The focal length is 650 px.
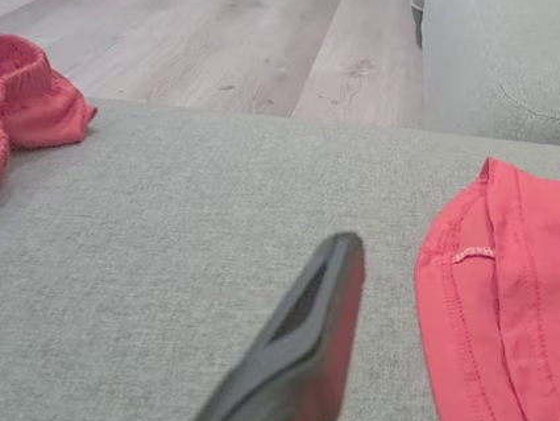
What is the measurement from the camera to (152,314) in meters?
0.256

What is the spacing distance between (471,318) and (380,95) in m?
1.243

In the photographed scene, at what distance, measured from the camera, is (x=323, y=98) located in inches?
55.75

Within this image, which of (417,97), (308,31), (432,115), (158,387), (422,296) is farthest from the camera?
(308,31)

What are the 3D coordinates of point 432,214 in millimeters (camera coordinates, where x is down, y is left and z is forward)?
(2, -74, 314)

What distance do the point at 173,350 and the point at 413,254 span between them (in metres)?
0.105

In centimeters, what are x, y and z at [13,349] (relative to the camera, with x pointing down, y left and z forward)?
(4.5, 8.4, 24.6)

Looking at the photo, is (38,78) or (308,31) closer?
(38,78)

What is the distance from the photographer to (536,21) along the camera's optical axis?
2.444ft

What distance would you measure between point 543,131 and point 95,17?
1.447m

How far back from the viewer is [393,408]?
212mm

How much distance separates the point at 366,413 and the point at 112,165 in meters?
0.206

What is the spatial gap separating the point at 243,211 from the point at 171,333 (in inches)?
3.27

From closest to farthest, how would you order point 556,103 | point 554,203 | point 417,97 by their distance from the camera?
point 554,203 < point 556,103 < point 417,97

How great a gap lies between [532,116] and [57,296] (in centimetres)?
45.0

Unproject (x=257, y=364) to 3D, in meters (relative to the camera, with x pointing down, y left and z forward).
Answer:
(0.018, 0.002, 0.081)

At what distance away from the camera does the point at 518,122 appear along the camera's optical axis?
579 millimetres

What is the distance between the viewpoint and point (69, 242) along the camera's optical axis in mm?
300

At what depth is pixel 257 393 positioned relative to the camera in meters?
0.077

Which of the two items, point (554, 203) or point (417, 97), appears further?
point (417, 97)

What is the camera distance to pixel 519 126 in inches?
22.68

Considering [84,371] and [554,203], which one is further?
[554,203]

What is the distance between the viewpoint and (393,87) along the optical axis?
1.482 meters
